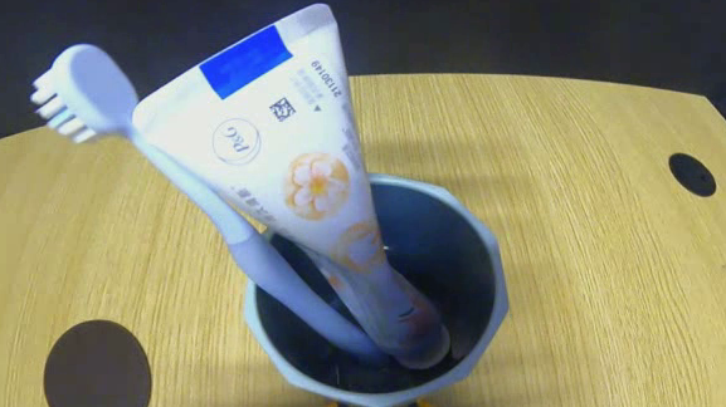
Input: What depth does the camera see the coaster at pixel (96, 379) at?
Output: Around 20 centimetres
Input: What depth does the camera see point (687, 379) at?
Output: Around 17 centimetres
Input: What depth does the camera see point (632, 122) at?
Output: Around 34 centimetres
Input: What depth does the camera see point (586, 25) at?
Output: Around 31 centimetres
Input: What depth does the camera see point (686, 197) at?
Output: Around 28 centimetres
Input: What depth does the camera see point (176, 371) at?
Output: Around 20 centimetres
